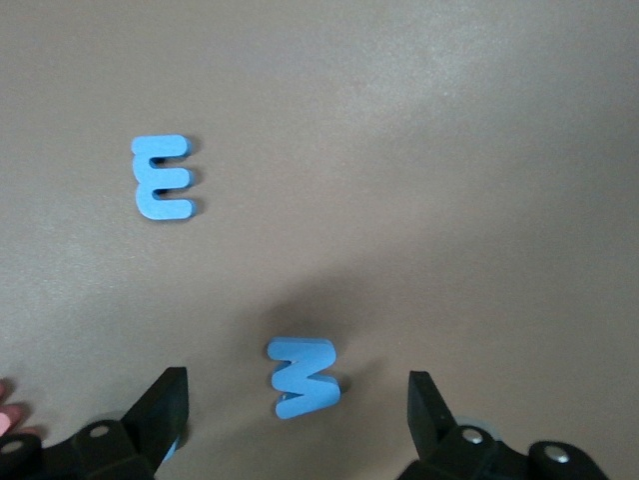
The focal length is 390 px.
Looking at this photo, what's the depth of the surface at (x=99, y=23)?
From where the picture was taken, the surface at (x=99, y=23) is about 16.7 cm away.
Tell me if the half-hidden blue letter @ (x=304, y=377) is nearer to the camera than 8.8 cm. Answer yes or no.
no
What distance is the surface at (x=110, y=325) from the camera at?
In this image, the depth of the surface at (x=110, y=325) is roughly 18.2 cm.
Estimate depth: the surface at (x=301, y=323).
The depth of the surface at (x=301, y=323) is 18.5 cm.
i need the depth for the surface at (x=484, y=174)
The depth of the surface at (x=484, y=174) is 18.1 cm.
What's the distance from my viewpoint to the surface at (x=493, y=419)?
From the viewpoint of this photo, the surface at (x=493, y=419) is 19.5 cm away.
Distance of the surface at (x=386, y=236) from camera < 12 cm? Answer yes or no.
no
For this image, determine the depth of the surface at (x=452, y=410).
Along the camera's viewing axis, the surface at (x=452, y=410) is 19.4 cm out.
